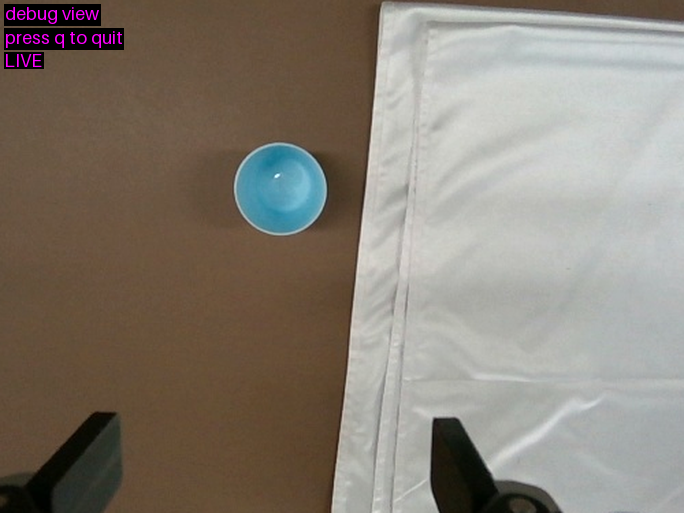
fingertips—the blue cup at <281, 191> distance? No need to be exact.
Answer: Looks like 37 cm.
